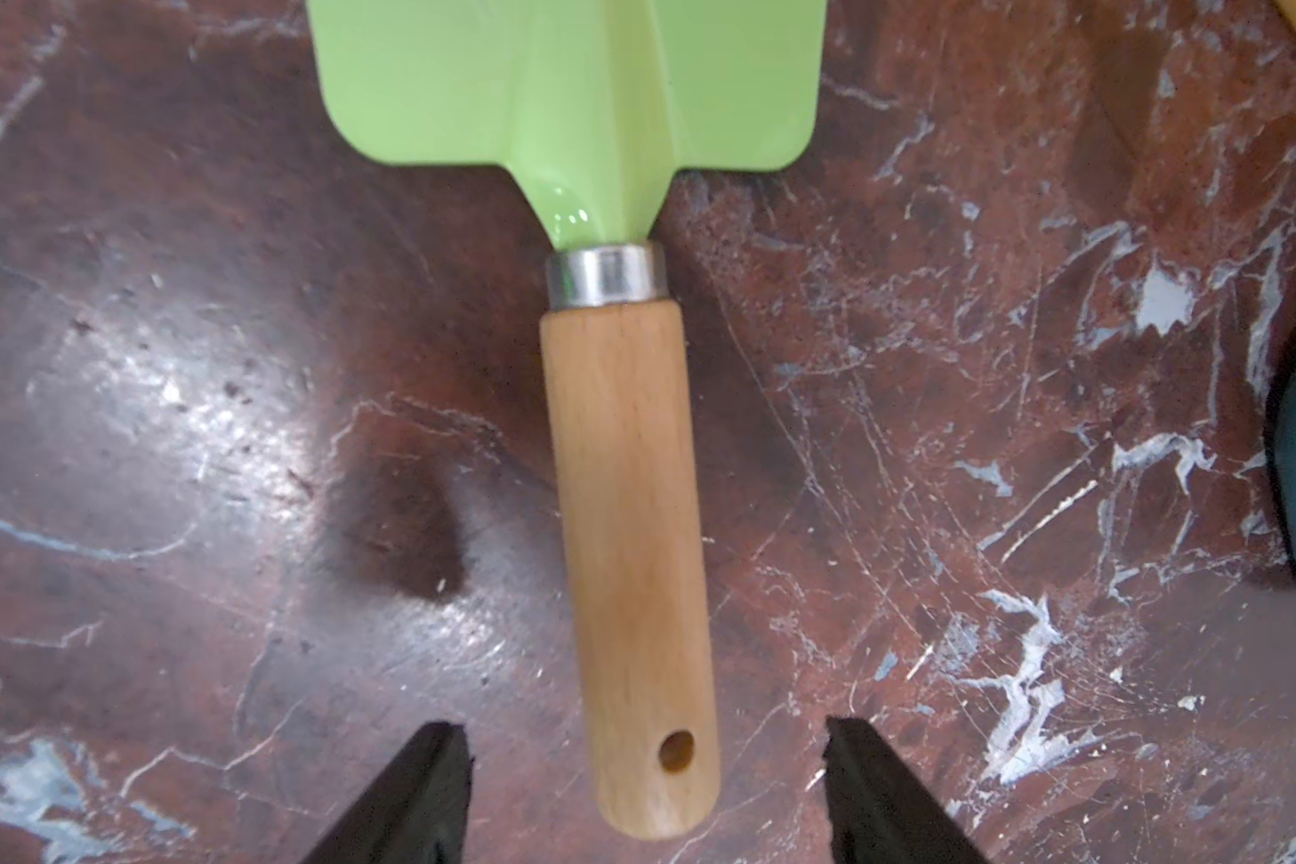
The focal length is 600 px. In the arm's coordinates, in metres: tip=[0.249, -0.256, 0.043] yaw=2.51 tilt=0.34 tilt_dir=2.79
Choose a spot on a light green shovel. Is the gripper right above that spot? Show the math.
Light green shovel: at (572, 31)
Spot straight below the gripper: (643, 751)
Offset right in the image ≈ -0.001 m
Offset up in the image ≈ 0.097 m
Image right, in the arm's axes = (cos(yaw), sin(yaw)) = (cos(2.51), sin(2.51)) = (-0.807, 0.590)
Image up, in the arm's axes = (-sin(yaw), cos(yaw)) = (-0.590, -0.807)
Move = offset right × image right + offset up × image up = -0.001 × (-0.807, 0.590) + 0.097 × (-0.590, -0.807) = (-0.056, -0.079) m
Goal = tip + move = (0.249, -0.256) + (-0.056, -0.079) = (0.193, -0.335) m
Distance to move = √((-0.056)² + (-0.079)²) = 0.097 m
Lined up (within 0.02 m)? 0.097 ≥ 0.02, so no
